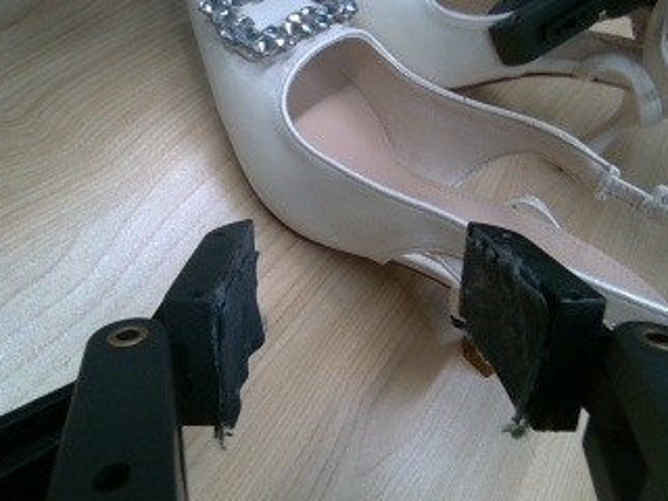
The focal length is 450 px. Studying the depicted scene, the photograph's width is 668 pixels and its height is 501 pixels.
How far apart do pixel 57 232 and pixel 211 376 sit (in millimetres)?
109

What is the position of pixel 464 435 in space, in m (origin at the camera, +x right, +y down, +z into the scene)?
(0.054, 0.077, 0.189)

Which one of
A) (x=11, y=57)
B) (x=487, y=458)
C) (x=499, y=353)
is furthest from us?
(x=487, y=458)

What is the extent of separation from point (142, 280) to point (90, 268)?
1.7cm

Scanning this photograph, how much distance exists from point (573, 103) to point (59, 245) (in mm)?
324

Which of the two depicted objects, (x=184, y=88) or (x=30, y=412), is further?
(x=184, y=88)

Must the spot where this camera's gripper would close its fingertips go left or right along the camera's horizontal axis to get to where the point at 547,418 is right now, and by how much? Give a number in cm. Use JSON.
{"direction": "right", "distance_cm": 3.3}

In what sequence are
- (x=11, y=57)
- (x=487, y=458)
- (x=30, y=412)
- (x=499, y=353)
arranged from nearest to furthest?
1. (x=30, y=412)
2. (x=499, y=353)
3. (x=11, y=57)
4. (x=487, y=458)

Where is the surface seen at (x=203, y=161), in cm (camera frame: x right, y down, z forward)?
(-5.3, -3.6, 18.3)

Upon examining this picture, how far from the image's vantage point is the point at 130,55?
0.608 feet

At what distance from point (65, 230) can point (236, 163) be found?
2.76 inches

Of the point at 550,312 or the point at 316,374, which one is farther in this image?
the point at 316,374

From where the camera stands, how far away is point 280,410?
0.161 m

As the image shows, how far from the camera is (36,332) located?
0.450 feet

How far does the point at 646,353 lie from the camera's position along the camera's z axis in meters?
0.067

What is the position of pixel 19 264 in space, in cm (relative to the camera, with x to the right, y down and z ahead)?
(-10.2, 0.4, 14.2)

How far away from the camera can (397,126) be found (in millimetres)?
204

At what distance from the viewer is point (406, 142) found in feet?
0.673

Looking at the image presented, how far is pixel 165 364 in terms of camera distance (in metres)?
0.063

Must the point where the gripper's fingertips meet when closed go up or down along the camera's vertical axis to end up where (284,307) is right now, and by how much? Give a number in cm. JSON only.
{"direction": "down", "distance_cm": 2.0}

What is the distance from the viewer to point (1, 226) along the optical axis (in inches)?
5.63

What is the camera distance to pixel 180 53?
19.6 cm

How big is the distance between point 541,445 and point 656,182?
227 mm

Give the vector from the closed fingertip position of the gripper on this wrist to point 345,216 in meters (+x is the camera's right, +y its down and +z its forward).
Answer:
(-0.001, -0.014, 0.048)

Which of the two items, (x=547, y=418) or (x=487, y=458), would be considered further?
(x=487, y=458)

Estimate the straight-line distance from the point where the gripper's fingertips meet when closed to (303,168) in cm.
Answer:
6.0

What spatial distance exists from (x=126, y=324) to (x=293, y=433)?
10.5 centimetres
